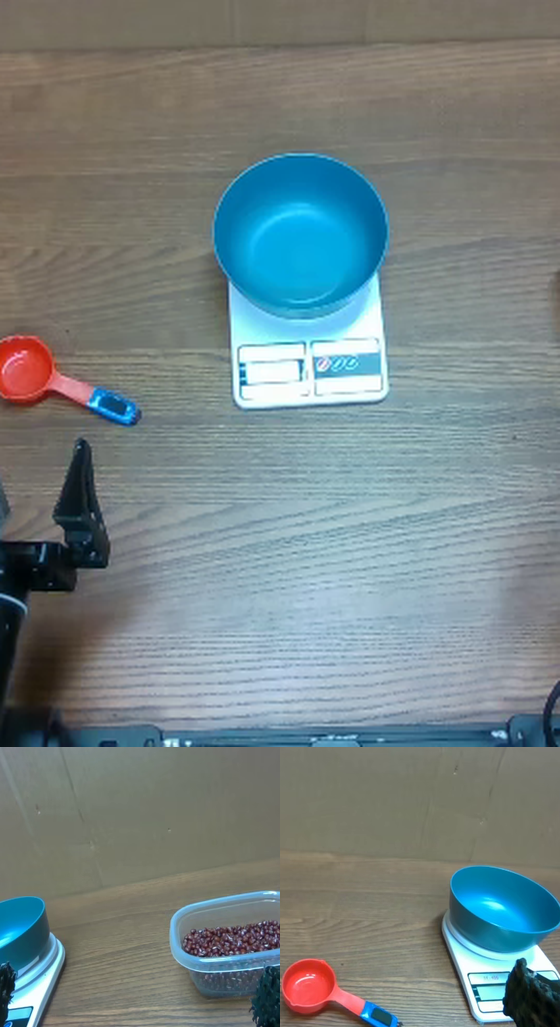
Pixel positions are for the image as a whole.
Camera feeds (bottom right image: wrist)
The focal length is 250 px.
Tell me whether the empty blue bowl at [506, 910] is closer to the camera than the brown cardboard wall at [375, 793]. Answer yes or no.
Yes

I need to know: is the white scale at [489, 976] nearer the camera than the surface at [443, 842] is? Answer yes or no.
Yes

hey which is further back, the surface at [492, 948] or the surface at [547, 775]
The surface at [547, 775]

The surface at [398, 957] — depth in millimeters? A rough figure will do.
Around 391 mm

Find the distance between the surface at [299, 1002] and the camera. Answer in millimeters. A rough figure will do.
Around 290 mm

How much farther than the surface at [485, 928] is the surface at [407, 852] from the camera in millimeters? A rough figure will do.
Around 310 mm

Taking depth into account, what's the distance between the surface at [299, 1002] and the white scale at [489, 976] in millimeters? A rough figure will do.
Around 254 mm

